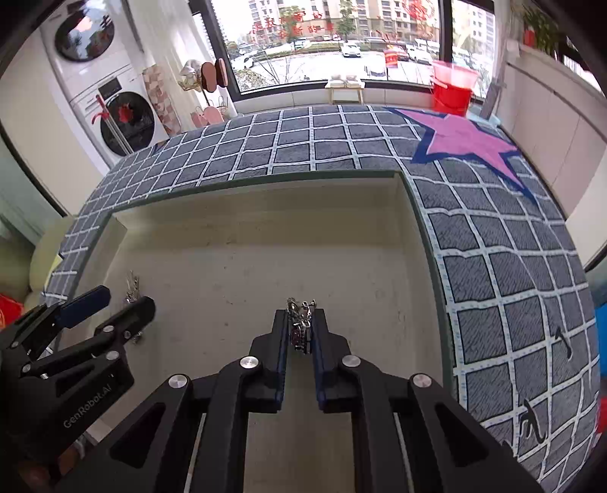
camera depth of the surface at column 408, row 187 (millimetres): 133
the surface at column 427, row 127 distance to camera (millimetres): 230
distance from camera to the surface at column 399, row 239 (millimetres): 149
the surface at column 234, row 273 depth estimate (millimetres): 157
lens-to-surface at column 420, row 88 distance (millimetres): 1231
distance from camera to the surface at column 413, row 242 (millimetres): 126
